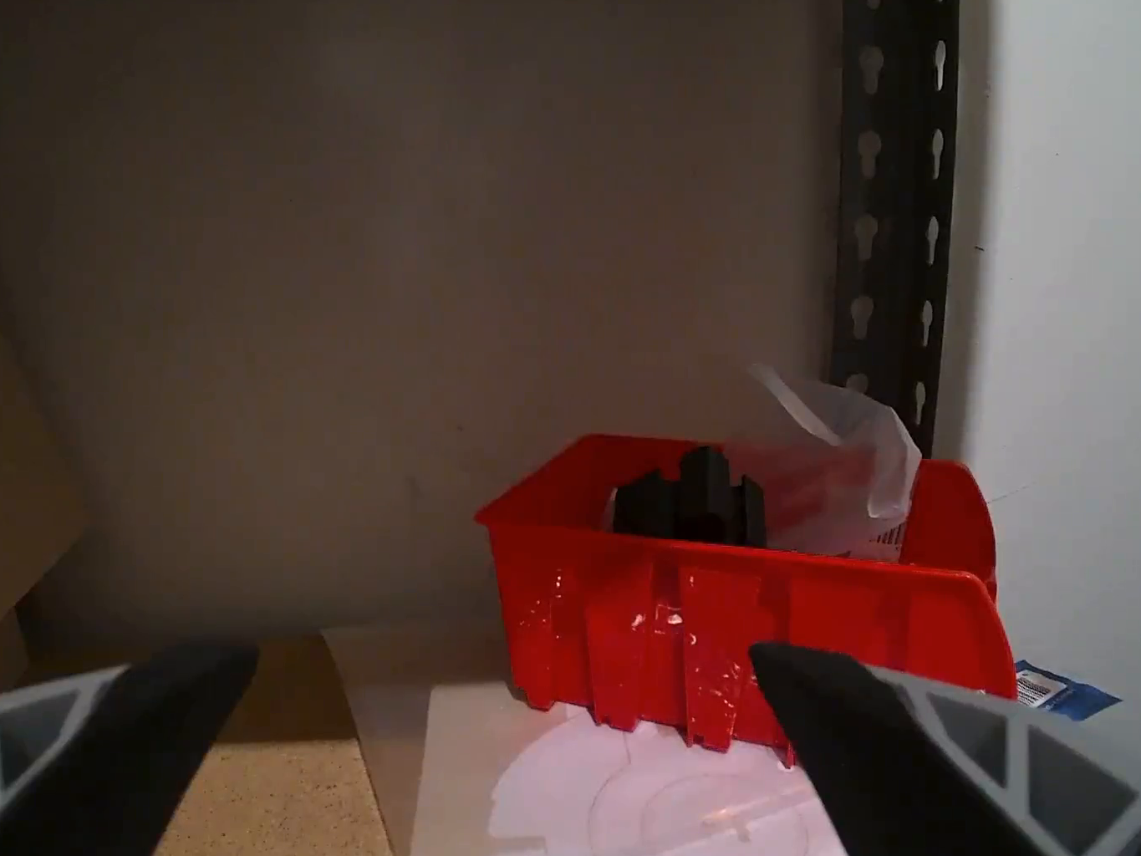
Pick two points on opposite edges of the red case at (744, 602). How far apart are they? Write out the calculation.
True size ≈ 14.5 cm
Edge pixels: (497, 583), (1000, 622)
Size in pixels = √((1000 - 497)² + (622 - 583)²) = 505 px
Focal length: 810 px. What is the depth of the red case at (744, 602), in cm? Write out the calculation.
Depth = focal length · true size / size in pixels = 810 · 14.5 / 505 = 23.3 cm
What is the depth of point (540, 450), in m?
0.412
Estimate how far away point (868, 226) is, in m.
0.370
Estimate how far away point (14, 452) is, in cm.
33.0
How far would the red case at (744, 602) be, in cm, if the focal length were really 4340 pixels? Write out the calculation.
Depth = focal length · true size / size in pixels = 4340 · 14.5 / 505 = 124.6 cm
